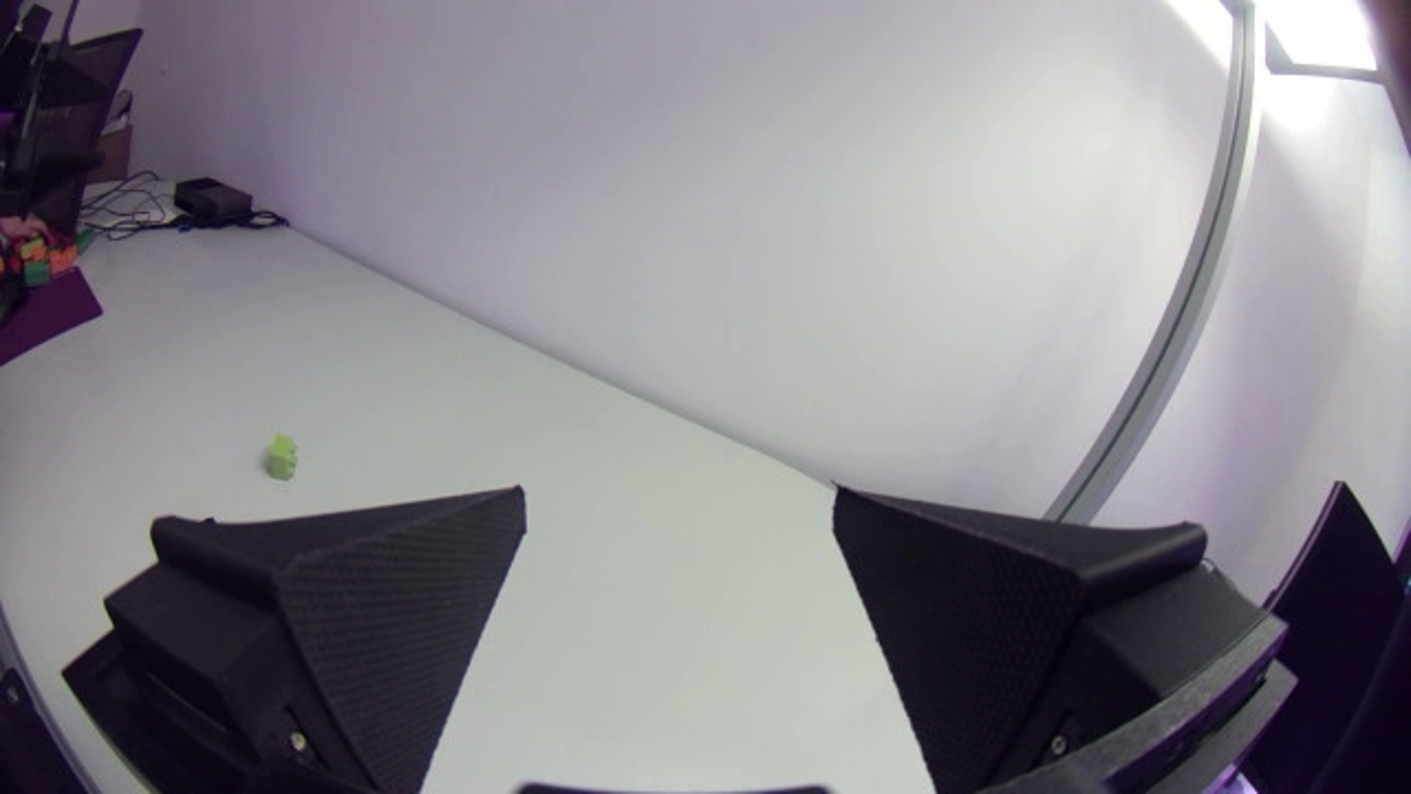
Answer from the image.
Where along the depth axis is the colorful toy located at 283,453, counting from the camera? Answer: 35.5cm.
